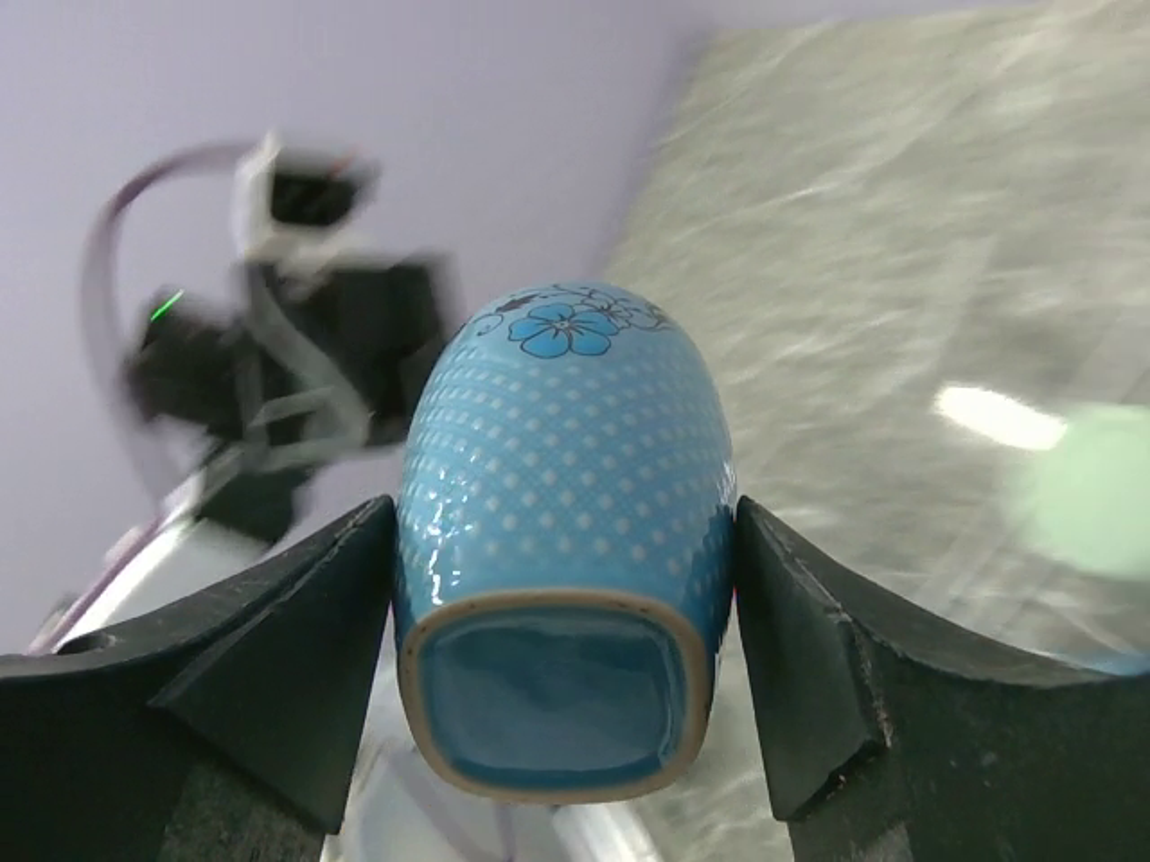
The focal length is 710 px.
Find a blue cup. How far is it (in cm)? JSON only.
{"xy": [568, 494], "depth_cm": 11.3}
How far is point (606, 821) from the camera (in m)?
0.646
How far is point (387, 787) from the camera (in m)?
1.047
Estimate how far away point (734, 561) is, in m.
0.133
